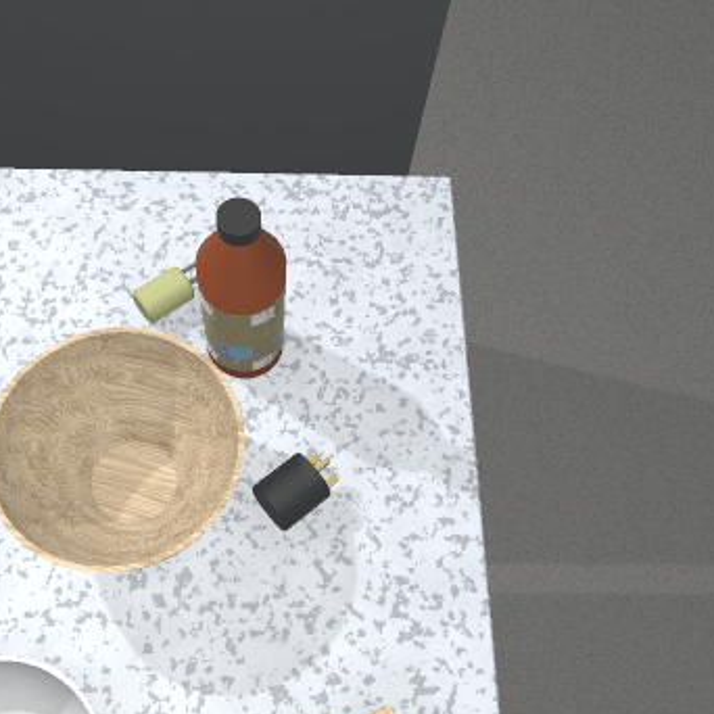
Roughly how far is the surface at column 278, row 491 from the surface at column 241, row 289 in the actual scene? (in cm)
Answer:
About 15.6cm.
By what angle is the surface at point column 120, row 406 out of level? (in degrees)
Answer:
About 54°.
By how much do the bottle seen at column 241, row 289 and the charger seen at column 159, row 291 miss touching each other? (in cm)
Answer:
About 2.7cm.
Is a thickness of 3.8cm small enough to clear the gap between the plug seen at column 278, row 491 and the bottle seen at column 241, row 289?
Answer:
Yes.
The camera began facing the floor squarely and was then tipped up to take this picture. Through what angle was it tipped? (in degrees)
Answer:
About 26°.
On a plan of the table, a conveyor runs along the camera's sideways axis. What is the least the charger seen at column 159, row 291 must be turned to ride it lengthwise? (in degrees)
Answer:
About 39°.
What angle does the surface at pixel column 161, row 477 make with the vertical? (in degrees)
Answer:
About 90°.
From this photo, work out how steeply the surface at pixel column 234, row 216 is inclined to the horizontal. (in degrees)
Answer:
About 0°.
